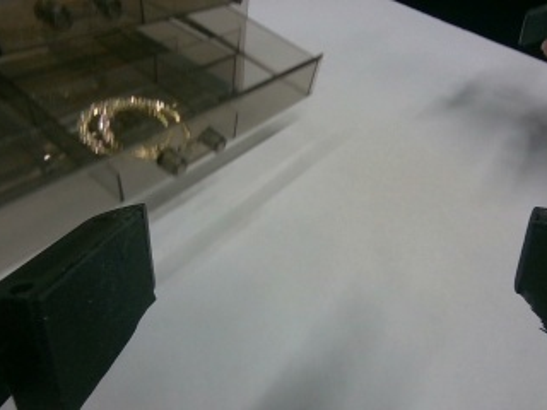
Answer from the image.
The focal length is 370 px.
Depth-wise, of pixel 433,137 and pixel 323,386, the nearer is pixel 323,386.
Of pixel 105,168 and pixel 212,79, nearest the camera position is pixel 105,168.
The camera sees pixel 522,369 at a depth of 17.3 cm.
The picture puts pixel 96,171 at a depth of 15.0 cm.
